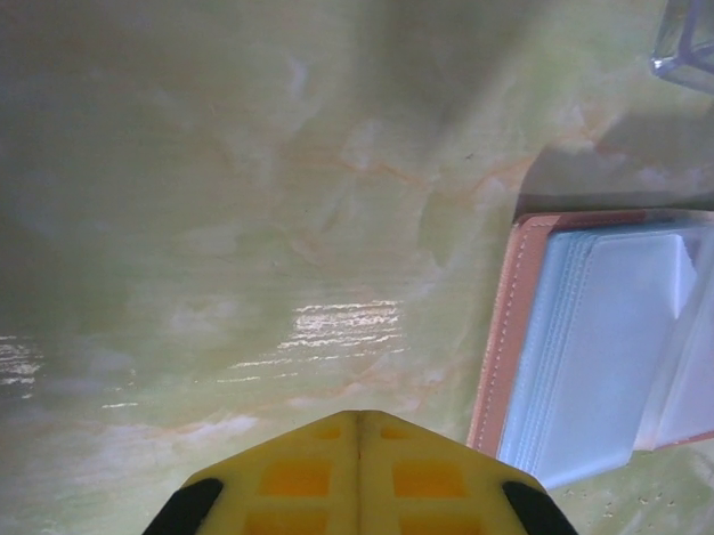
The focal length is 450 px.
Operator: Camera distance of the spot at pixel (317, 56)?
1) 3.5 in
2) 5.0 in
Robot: 1
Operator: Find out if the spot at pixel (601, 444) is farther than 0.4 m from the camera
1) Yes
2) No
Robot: 2
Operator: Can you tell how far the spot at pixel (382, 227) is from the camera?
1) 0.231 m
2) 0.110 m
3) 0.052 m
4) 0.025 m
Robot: 2
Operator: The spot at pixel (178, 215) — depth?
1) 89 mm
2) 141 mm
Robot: 1
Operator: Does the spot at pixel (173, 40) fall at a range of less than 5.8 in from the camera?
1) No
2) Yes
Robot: 2
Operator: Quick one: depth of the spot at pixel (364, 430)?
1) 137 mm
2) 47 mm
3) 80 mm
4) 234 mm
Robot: 3
